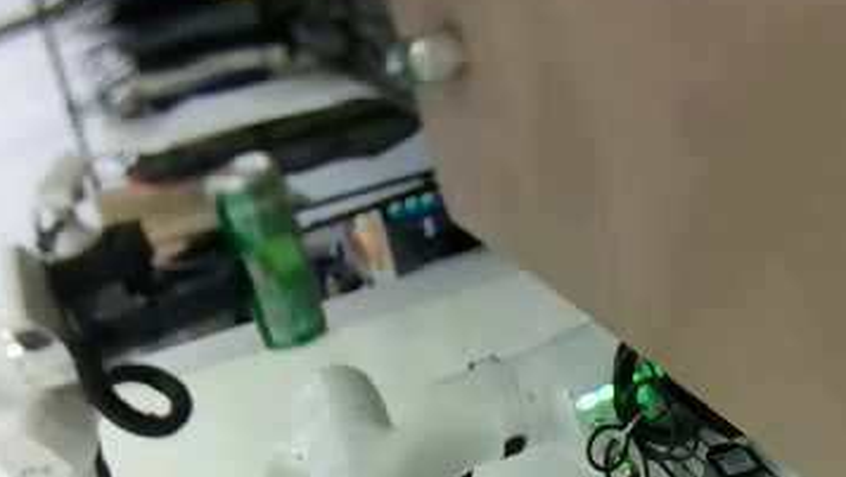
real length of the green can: 13.4 centimeters.
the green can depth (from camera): 58.2 centimeters.
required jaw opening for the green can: 4.2 centimeters.
